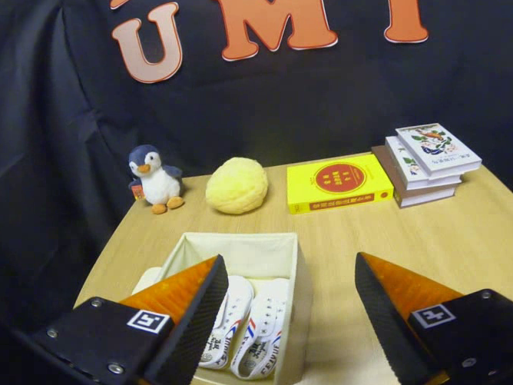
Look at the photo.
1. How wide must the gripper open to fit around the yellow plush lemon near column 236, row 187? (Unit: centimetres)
roughly 15.3 cm
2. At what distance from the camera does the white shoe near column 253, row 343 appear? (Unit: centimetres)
roughly 27.0 cm
